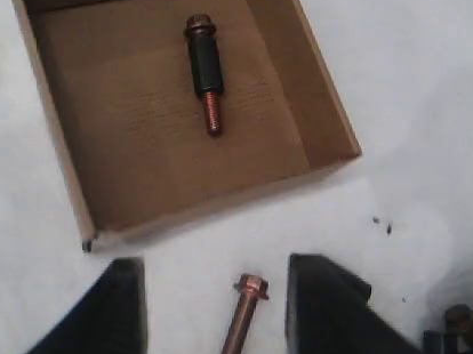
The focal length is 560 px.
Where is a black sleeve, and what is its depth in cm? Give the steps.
Position in the image: (205, 75)
Opposite edges: (191, 66), (219, 62)
Span in pixels = sqrt((219 - 191)^2 + (66 - 62)^2) = 28 px
Physical span: about 1.7 cm
Depth = focal length * physical span / span in pixels = 560 * 1.7 / 28 = 34.0 cm
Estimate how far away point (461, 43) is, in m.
0.397
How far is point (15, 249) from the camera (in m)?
0.296
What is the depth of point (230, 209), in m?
0.326
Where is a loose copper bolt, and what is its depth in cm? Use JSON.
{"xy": [233, 350], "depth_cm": 29.5}
